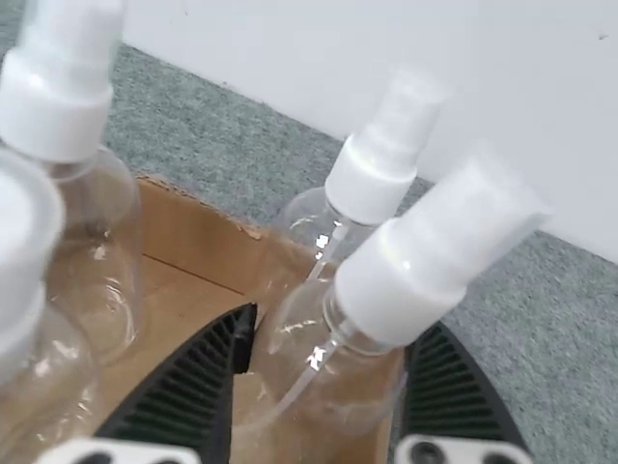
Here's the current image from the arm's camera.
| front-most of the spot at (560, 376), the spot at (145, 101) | spot at (560, 376) |
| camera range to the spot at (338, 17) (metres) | 0.30 |
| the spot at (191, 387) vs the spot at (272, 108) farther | spot at (272, 108) |
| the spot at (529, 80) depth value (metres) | 0.28 |
